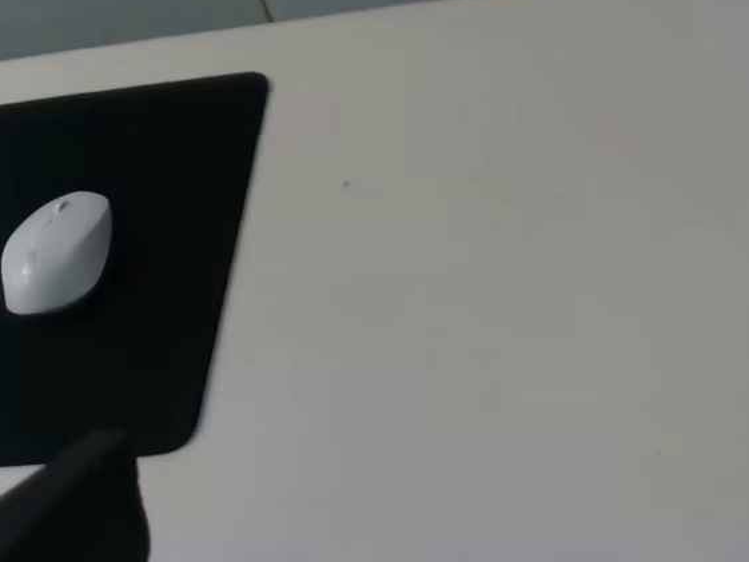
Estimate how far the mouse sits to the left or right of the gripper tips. left: 22.8 centimeters
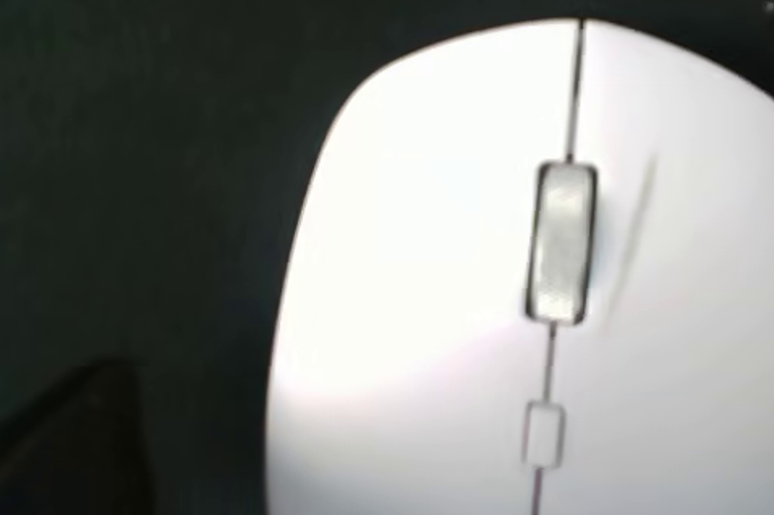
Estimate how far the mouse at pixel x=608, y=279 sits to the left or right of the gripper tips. right: 1.0 centimeters
